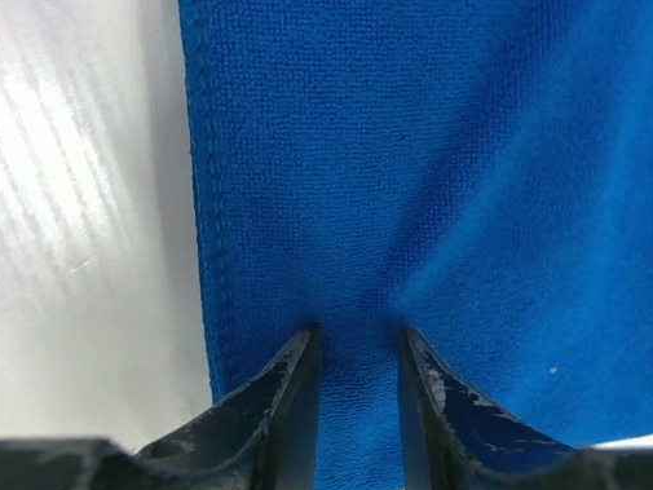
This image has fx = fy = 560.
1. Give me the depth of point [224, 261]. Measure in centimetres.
roughly 13.3 centimetres
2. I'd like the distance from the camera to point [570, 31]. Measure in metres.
roughly 0.134 metres
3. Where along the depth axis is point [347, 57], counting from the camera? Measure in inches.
roughly 5.0 inches
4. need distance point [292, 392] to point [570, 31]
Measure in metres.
roughly 0.108 metres
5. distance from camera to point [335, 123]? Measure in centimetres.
roughly 12.9 centimetres
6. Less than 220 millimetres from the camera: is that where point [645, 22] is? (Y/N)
Y
